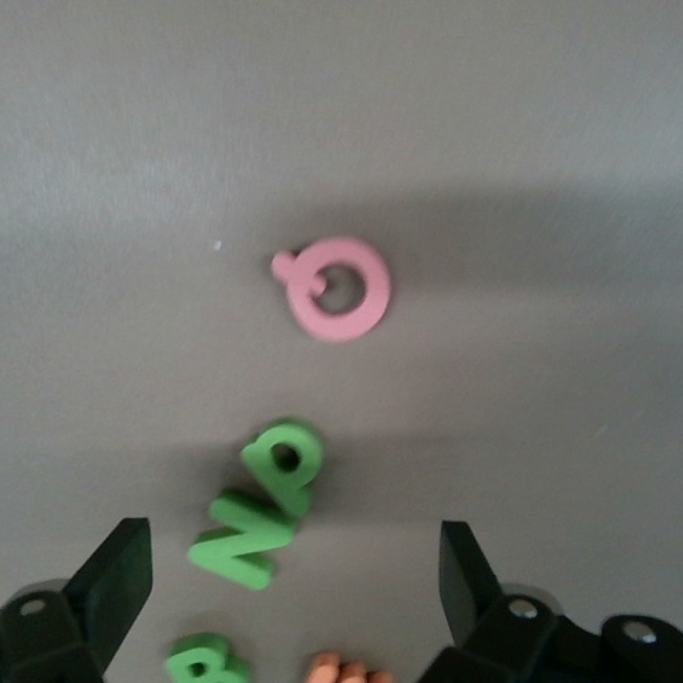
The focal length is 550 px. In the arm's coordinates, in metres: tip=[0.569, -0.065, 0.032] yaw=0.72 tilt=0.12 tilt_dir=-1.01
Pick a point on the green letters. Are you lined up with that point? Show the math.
Green letters: pixel (266, 535)
Spot straight below the gripper: (301, 504)
Gap right in the image ≈ -0.013 m
Gap up in the image ≈ -0.013 m
Image right, in the arm's axes = (cos(yaw), sin(yaw)) = (cos(0.72), sin(0.72)) = (0.752, 0.659)
Image up, in the arm's axes = (-sin(yaw), cos(yaw)) = (-0.659, 0.752)
Move = gap right × image right + gap up × image up = -0.013 × (0.752, 0.659) + (-0.013) × (-0.659, 0.752) = (-0.001, -0.018) m
New position = tip + move = (0.569, -0.065) + (-0.001, -0.018) = (0.568, -0.083) m
Distance to move = √((-0.001)² + (-0.018)²) = 0.018 m
Lined up (within 0.02 m)? 0.018 < 0.02, so yes
